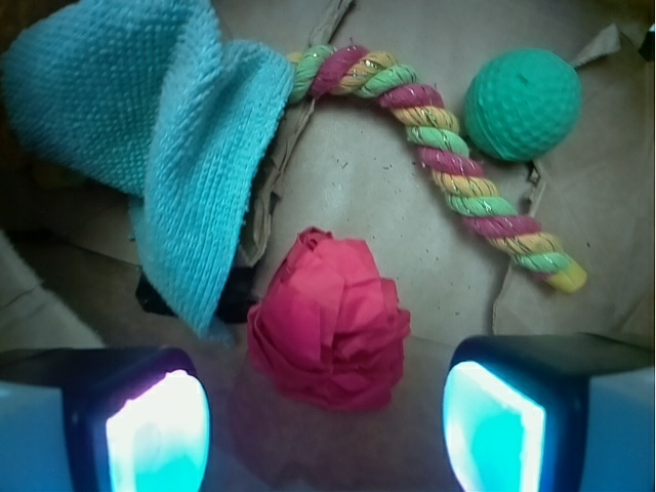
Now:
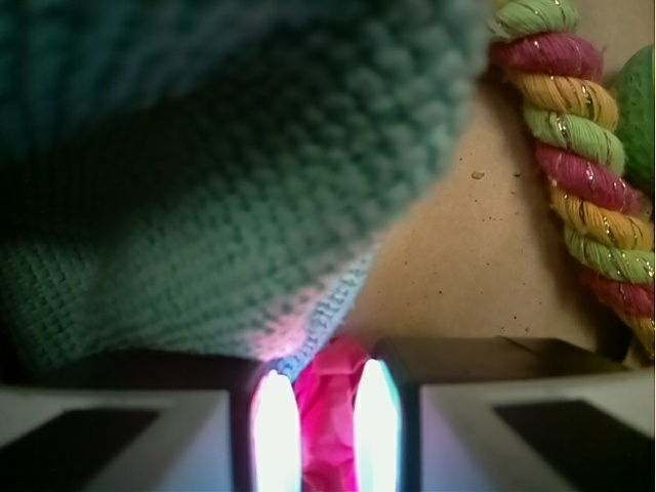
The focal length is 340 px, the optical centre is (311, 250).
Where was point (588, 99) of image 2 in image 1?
[426, 117]
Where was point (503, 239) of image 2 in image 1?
[408, 204]
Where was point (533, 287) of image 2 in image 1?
[436, 232]
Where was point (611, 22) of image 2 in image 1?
[470, 57]
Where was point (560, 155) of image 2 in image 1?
[424, 149]
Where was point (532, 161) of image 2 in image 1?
[419, 156]
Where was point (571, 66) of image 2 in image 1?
[411, 101]
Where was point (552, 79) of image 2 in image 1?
[406, 110]
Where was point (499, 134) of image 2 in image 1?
[394, 145]
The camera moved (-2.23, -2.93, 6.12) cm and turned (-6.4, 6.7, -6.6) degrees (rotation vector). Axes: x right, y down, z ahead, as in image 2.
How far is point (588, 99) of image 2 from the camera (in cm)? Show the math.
Same point in image 1: (426, 117)
Lens distortion: too large to triangulate
Estimated depth: about 6.5 cm
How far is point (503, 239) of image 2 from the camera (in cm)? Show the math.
Same point in image 1: (408, 204)
Lens distortion: small
Corrected for the turn = (408, 204) rotated by (6.4, -6.7, 6.6) degrees = (374, 176)
Disparity in x = 374 - 503 = -129 px
Pixels from centre = 374 - 311 = 63 px
Depth = (focal length * move right - pixels from centre * move ahead) / disparity = (340 * (-2.23) - 63 * 6.12) / (-129) = (-758.2 - 385.56) / (-129) = -1143.76 / (-129) = 8.9 cm
